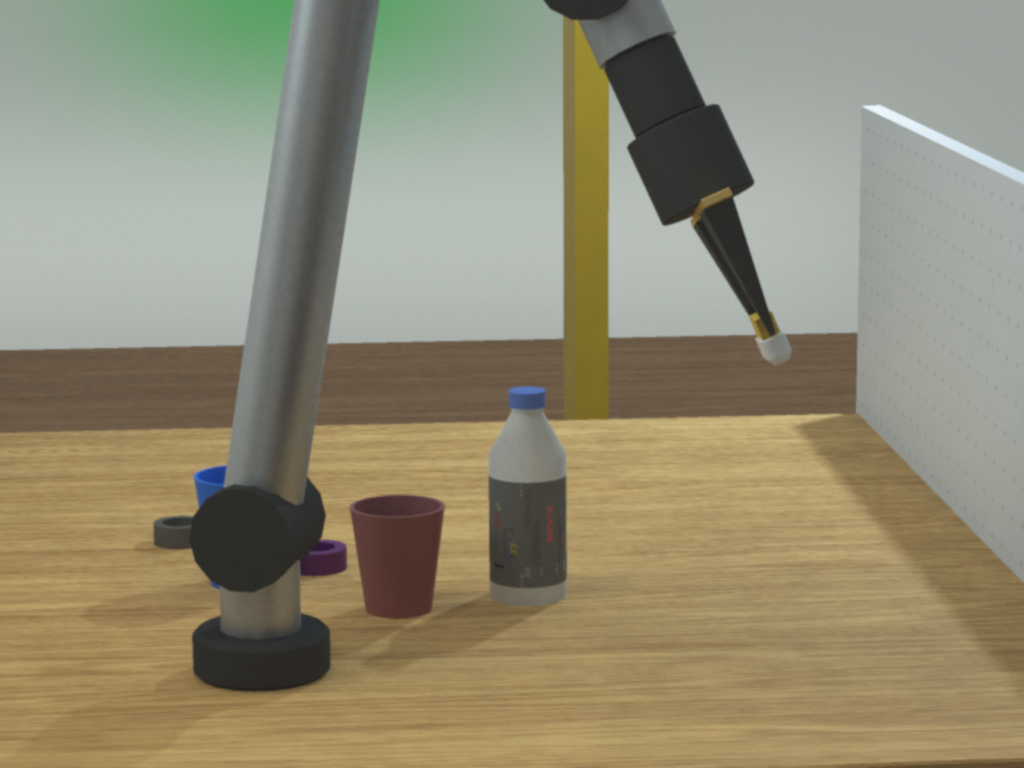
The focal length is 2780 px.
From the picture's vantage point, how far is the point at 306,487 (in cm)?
209.0

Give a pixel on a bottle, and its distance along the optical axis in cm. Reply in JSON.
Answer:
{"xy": [527, 506], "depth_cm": 225.6}

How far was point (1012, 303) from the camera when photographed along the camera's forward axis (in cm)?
234.9

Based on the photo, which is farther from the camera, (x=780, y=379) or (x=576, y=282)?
(x=780, y=379)

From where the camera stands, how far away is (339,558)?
2.374 metres

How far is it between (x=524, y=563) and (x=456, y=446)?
60.2cm

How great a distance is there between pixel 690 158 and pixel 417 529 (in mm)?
442

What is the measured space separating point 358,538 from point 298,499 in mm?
184

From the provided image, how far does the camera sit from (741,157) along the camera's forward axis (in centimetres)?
195.3

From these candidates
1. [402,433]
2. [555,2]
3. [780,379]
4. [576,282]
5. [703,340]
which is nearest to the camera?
[555,2]

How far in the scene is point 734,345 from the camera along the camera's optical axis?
272.17 inches

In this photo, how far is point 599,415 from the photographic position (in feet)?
12.181

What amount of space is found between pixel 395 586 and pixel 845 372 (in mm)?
4429

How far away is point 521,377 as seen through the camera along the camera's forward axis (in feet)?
21.422

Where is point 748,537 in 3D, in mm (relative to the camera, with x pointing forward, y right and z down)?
(2486, 211, 137)

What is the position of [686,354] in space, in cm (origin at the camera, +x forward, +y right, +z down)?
(680.0, 42.6, -7.2)

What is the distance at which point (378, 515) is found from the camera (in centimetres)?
227.8

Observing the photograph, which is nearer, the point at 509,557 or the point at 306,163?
the point at 306,163
